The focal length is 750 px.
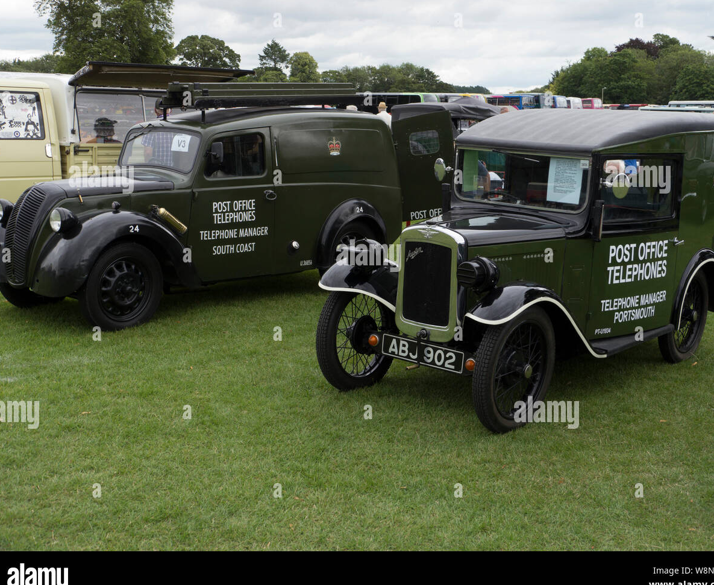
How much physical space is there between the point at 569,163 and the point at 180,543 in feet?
12.6

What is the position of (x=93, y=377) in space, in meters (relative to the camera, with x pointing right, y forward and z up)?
(-2.13, 6.08, -0.69)

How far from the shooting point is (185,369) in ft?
20.9

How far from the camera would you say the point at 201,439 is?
5008mm

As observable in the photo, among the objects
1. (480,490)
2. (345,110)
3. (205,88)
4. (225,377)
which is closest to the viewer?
(480,490)

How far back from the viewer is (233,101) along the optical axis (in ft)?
26.4

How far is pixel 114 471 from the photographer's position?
14.9ft

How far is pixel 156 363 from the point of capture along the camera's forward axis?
6453 mm

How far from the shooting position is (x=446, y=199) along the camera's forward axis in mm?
6395

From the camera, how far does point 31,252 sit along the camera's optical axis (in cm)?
713

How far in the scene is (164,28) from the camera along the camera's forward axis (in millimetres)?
35358

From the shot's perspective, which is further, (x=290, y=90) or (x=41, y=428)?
(x=290, y=90)

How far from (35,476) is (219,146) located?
4.29m

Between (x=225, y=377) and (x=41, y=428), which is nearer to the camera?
(x=41, y=428)

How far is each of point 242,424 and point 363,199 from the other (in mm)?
4516

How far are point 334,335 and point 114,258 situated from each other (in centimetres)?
269

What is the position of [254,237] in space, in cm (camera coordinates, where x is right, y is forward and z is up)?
(-112, 823, 61)

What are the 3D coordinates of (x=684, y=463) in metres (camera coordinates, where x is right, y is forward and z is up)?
(2.09, 4.76, -1.09)

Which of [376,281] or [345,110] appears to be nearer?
[376,281]

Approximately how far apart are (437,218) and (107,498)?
3.16 m

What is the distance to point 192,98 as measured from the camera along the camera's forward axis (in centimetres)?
782

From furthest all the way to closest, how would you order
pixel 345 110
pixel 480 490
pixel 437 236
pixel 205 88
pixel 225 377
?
pixel 345 110, pixel 205 88, pixel 225 377, pixel 437 236, pixel 480 490

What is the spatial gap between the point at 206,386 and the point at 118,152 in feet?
25.4
